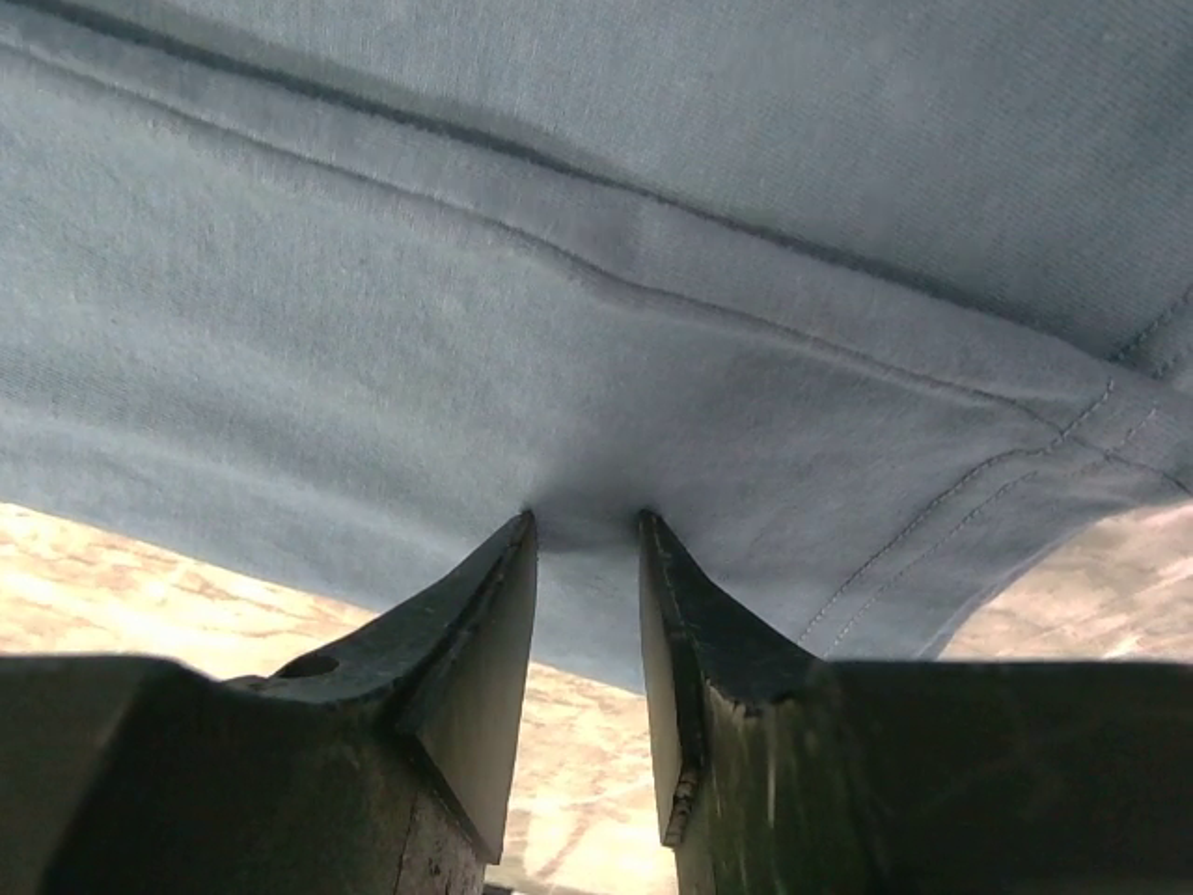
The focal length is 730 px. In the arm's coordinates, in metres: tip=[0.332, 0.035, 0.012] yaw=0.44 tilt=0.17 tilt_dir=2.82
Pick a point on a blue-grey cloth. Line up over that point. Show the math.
Blue-grey cloth: pixel (817, 280)
Going straight down, the gripper lands at: (585, 532)
Error right in the picture ≈ 0.036 m
Error up in the picture ≈ 0.059 m
Picture right, in the arm's axes = (cos(yaw), sin(yaw)) = (cos(0.44), sin(0.44)) = (0.905, 0.426)
Picture up, in the arm's axes = (-sin(yaw), cos(yaw)) = (-0.426, 0.905)
Move = error right * picture right + error up * picture up = 0.036 * (0.905, 0.426) + 0.059 * (-0.426, 0.905) = (0.007, 0.069) m
Goal = tip + move = (0.332, 0.035) + (0.007, 0.069) = (0.339, 0.104) m
Length of the move = sqrt(0.007^2 + 0.069^2) = 0.069 m
Already lined up (within 0.02 m)? 0.069 >= 0.02, so no
